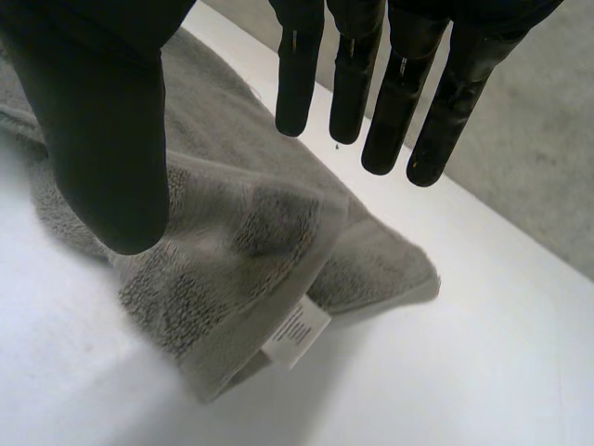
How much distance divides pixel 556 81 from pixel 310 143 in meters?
0.365

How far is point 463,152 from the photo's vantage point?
614 millimetres

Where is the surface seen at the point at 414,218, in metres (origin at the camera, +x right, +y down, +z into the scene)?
(0.168, -0.002, 0.510)

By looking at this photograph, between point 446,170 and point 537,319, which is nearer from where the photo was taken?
point 537,319

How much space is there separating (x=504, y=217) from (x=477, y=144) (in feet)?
0.430

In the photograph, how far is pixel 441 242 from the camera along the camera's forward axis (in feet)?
1.633

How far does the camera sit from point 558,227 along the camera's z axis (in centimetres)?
57.3

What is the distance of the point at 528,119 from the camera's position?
55.1 cm

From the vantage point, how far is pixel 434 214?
0.537 meters

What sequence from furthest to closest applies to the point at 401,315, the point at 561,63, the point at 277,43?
the point at 277,43 → the point at 561,63 → the point at 401,315

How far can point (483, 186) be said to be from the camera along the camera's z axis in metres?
0.614

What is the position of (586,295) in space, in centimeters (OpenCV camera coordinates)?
(43.9, 11.3, 54.4)

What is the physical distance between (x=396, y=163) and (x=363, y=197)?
131mm

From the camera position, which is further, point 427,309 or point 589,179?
point 589,179

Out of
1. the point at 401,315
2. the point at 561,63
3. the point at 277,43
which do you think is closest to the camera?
the point at 401,315

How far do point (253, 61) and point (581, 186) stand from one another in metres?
0.567

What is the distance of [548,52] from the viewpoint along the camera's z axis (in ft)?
1.690

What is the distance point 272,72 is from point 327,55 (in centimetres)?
11.5

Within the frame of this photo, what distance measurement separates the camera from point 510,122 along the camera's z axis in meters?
0.565

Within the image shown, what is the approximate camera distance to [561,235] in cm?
57.5

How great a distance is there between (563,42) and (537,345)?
41.1 cm

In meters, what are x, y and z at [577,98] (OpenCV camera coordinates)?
(0.403, -0.173, 0.513)

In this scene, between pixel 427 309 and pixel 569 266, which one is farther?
pixel 569 266
